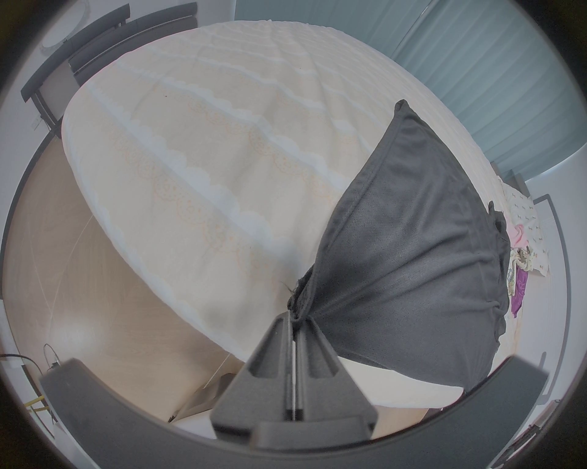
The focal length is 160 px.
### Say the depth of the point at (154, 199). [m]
0.091 m.

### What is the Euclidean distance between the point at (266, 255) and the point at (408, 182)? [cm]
16.8 cm.

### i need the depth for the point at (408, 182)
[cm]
14.7 cm.

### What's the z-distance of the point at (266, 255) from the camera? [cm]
10.2 cm.

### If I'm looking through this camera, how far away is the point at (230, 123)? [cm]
12.1 cm.

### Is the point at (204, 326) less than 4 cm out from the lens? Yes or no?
No.

